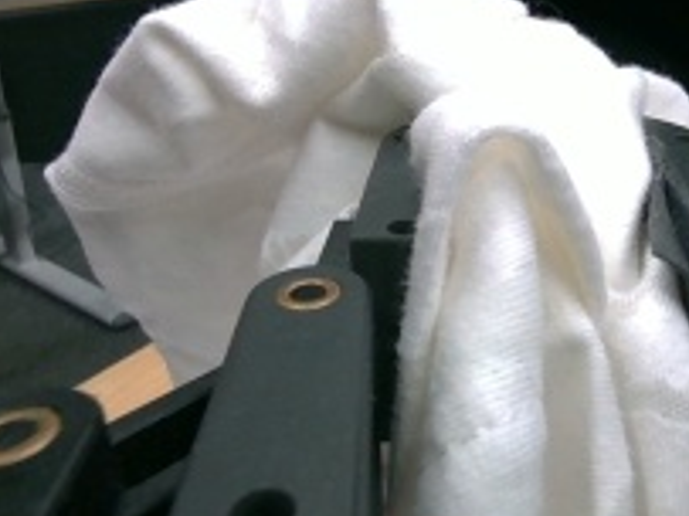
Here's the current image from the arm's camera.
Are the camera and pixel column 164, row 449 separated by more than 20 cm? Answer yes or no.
no
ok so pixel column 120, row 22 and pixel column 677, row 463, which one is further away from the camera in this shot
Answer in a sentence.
My answer is pixel column 120, row 22.
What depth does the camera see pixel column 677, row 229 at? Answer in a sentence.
It's about 8.7 cm away.
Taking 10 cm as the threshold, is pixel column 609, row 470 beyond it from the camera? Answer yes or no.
no
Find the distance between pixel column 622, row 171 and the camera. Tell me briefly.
About 9.3 cm from the camera.
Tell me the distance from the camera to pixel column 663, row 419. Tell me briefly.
Maybe 7.8 cm.
